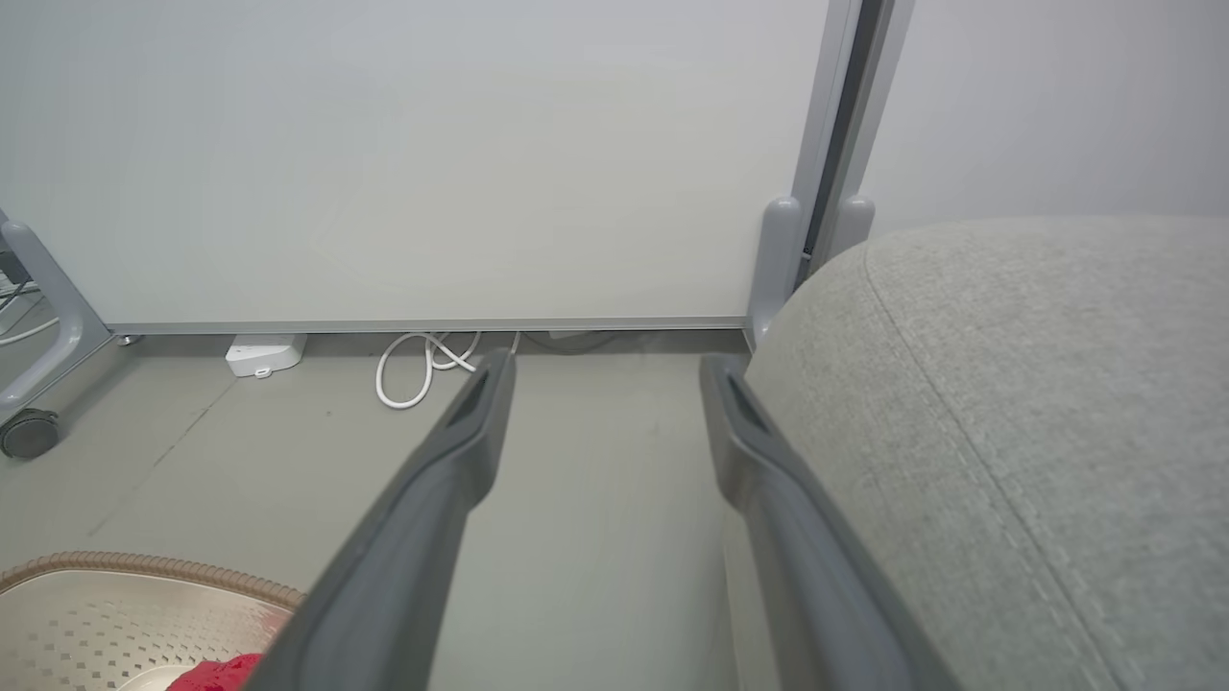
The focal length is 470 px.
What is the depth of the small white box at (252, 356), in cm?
64.9
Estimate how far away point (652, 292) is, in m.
0.601
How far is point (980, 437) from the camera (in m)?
0.140
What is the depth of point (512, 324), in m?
0.638
